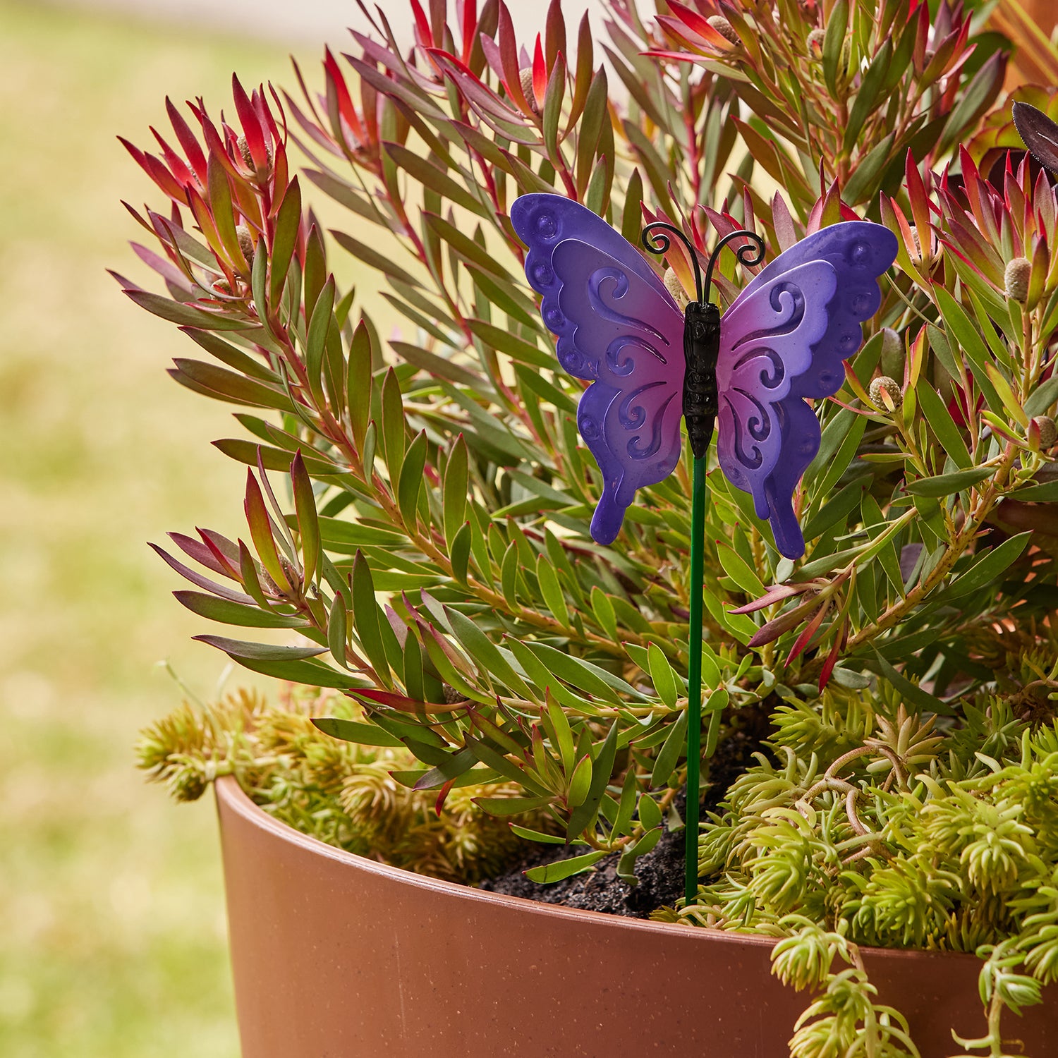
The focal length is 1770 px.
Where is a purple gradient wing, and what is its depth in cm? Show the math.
Position in the image: (609, 344)
Endpoints: (565, 198), (651, 484)
Apparent size = sqrt((651 - 565)^2 + (484 - 198)^2) = 299 px
Real size ≈ 10.2 cm
Distance from the camera = focal length * real size / apparent size = 1770 * 10.2 / 299 = 60.4 cm
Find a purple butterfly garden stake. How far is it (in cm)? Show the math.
Position in the image: (702, 369)
Endpoints: (680, 232), (691, 898)
Apparent size = sqrt((691 - 680)^2 + (898 - 232)^2) = 666 px
Real size ≈ 22.6 cm
Distance from the camera = focal length * real size / apparent size = 1770 * 22.6 / 666 = 60.1 cm
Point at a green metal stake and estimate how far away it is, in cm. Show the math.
Position in the image: (693, 687)
Endpoints: (690, 903), (702, 458)
Apparent size = sqrt((702 - 690)^2 + (903 - 458)^2) = 445 px
Real size ≈ 15.5 cm
Distance from the camera = focal length * real size / apparent size = 1770 * 15.5 / 445 = 61.7 cm
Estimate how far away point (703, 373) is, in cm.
60.3
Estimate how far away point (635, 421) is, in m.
0.607
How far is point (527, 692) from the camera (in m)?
0.646
